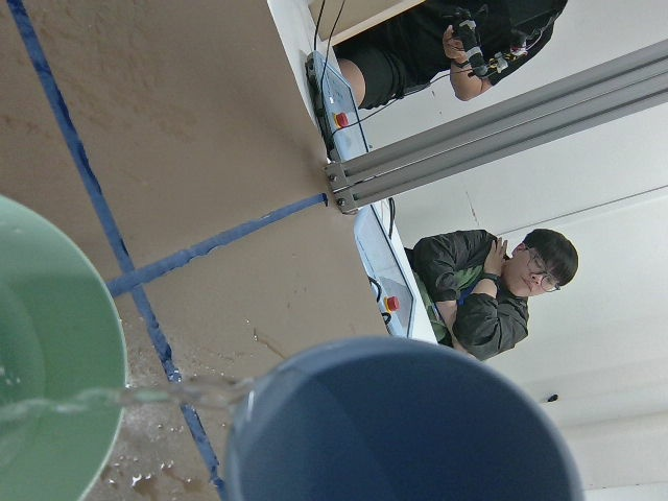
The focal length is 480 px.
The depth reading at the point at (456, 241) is 161.2 cm.
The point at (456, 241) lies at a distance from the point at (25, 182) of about 148.6 cm.
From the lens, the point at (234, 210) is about 40.1 cm away.
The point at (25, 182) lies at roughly 23.4 cm from the camera.
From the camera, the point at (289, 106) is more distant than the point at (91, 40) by 27.7 cm.
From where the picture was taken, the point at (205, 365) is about 31.3 cm away.
